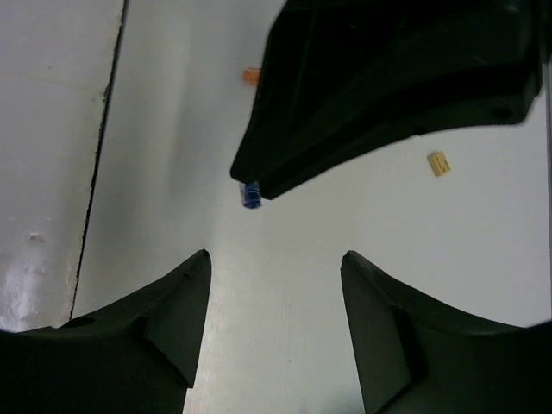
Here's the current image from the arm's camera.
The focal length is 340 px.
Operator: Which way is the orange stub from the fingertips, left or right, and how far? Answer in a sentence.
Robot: With respect to the gripper tips, the lateral displacement of the orange stub is 33 millimeters left.
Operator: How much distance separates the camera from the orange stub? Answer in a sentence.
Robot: The distance from the camera to the orange stub comes out to 419 millimeters.
